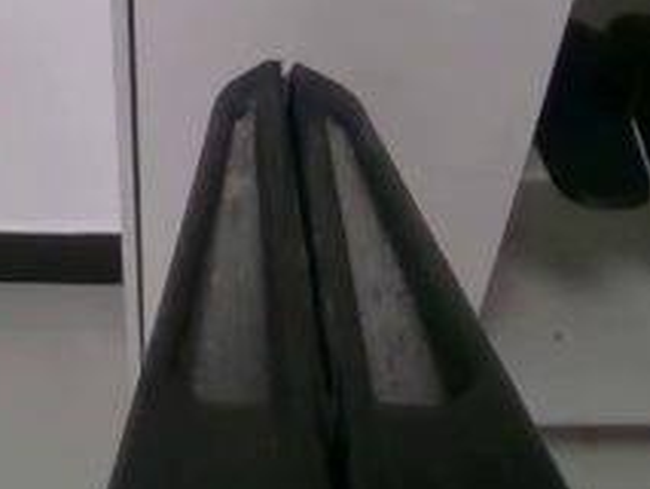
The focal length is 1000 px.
**Find the depth of pixel 273,13. [inches] Just the number.**
21.7

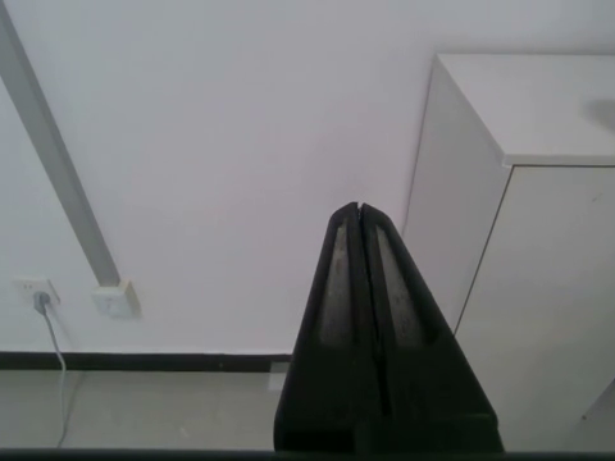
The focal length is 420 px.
**Find the depth of pixel 428,121. [inches] Just the number.**
22.9

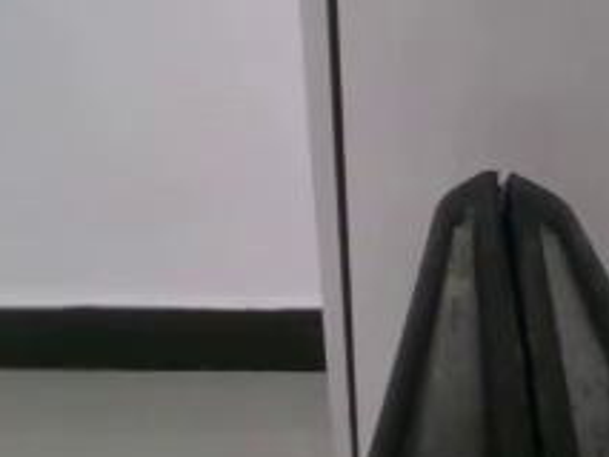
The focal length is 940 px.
**Find the depth of pixel 367,195. [inches] Just the number.**
14.7

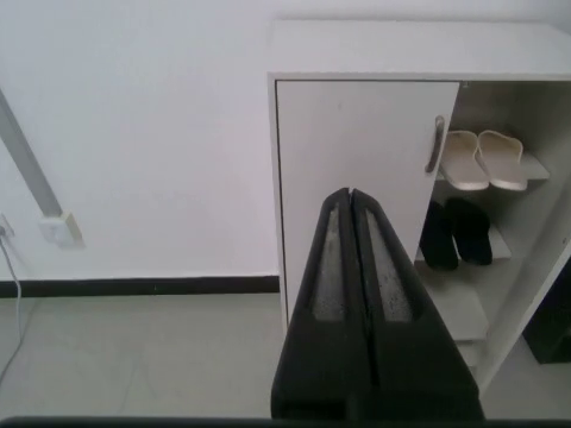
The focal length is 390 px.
**Find the depth of pixel 22,328. [inches] Just the number.**
45.4

